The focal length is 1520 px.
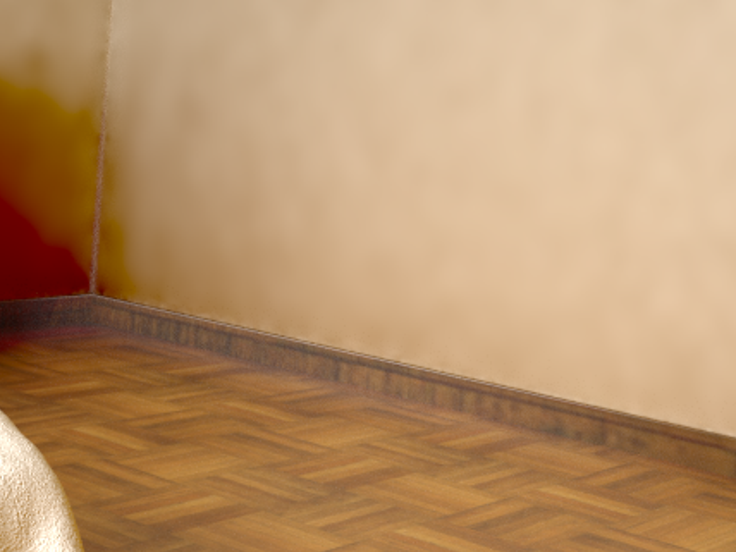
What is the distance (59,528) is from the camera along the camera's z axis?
2086 mm

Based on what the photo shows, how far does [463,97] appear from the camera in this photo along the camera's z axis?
4.29 m

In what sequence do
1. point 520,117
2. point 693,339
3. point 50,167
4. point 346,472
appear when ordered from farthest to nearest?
point 50,167, point 520,117, point 693,339, point 346,472

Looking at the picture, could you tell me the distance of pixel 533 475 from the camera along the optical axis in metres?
3.71

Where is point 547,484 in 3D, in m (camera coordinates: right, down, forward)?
(0.42, 0.48, 3.64)

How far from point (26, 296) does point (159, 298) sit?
1.46ft

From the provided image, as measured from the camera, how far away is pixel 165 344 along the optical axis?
16.6 ft

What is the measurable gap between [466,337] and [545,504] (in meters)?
0.94

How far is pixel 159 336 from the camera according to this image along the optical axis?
203 inches

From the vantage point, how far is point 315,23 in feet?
15.2

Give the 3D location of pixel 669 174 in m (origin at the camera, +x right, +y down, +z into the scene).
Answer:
(0.77, -0.26, 3.88)

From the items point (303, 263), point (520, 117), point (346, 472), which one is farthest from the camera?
point (303, 263)

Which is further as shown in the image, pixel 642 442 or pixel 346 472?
pixel 642 442

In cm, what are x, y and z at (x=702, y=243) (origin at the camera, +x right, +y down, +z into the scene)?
(84, -8, 384)

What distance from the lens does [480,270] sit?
429cm

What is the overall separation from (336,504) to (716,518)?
846 millimetres

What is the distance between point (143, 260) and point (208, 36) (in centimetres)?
81

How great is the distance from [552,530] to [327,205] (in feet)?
5.40

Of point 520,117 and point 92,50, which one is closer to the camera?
point 520,117

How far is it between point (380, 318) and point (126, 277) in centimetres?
114

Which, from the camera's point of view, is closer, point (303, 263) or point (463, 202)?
point (463, 202)

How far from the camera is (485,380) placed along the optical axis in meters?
4.30

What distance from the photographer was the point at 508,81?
4.19m
